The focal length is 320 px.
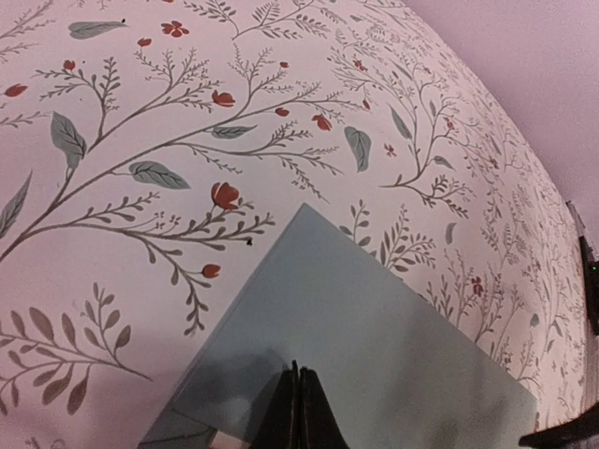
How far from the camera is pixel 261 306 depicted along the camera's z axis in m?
0.106

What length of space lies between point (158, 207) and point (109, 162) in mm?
26

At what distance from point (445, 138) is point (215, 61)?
194 mm

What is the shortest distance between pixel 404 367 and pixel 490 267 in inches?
4.69

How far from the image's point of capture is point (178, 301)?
0.307ft

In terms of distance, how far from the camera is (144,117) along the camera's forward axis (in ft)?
0.379

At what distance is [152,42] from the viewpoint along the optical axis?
13.6 cm

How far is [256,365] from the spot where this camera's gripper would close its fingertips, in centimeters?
1.4

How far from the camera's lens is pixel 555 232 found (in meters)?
0.330

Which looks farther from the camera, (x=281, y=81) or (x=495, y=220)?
(x=495, y=220)

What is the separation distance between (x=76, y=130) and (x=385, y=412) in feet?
0.535

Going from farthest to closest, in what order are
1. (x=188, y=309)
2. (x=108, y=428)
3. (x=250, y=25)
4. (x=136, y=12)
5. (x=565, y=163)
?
(x=565, y=163) > (x=250, y=25) > (x=136, y=12) > (x=188, y=309) > (x=108, y=428)

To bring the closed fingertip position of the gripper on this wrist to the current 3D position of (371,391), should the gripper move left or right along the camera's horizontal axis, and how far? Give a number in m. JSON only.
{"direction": "right", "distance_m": 0.028}

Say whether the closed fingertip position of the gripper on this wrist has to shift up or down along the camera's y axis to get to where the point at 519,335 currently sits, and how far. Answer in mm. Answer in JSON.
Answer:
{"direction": "down", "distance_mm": 31}

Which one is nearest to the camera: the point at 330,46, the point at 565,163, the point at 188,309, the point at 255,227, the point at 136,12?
the point at 188,309

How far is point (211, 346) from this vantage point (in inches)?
3.63

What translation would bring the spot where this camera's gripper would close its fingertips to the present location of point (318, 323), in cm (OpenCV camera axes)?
(0.8, -1.4, 1.9)

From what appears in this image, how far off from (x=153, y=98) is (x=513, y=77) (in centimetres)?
61.3

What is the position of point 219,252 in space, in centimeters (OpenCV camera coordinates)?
(-2.7, 1.1, 10.8)

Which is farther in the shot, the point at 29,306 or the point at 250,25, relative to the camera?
the point at 250,25

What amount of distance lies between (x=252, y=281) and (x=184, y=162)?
0.170 feet

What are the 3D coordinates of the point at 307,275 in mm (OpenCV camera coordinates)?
(4, 21, 120)

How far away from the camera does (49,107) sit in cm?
9.5

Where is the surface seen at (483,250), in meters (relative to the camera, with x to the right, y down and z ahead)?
(0.131, 0.021, 0.198)

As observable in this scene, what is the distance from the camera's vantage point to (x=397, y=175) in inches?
7.09

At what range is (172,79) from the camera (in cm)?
13.2

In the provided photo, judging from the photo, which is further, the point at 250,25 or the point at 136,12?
the point at 250,25
